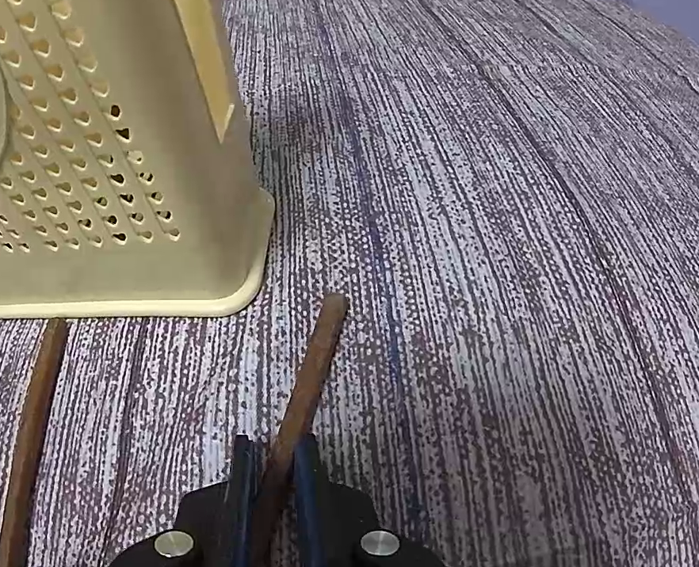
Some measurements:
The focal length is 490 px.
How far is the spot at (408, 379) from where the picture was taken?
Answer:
Depth: 13.8 cm.
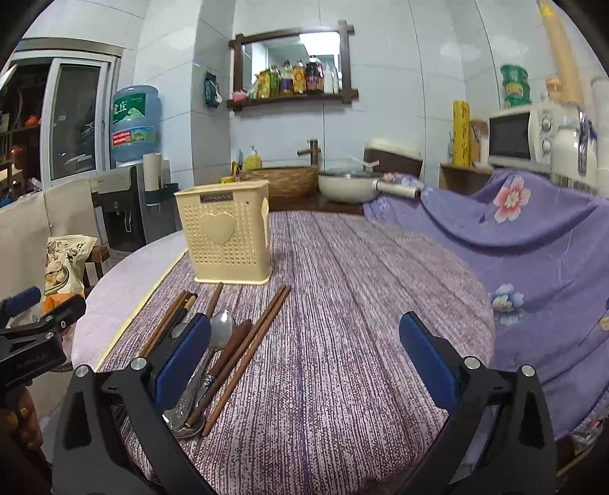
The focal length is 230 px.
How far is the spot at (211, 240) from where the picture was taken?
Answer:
Depth: 34.1 cm.
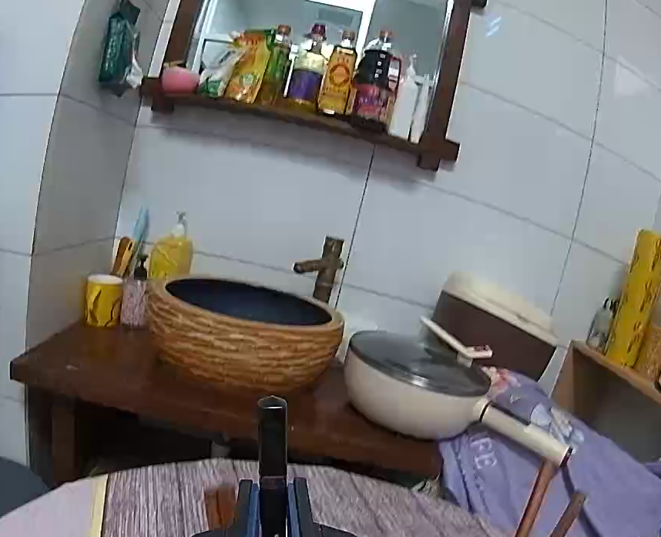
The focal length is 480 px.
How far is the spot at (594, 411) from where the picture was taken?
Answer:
Depth: 119.6 cm.
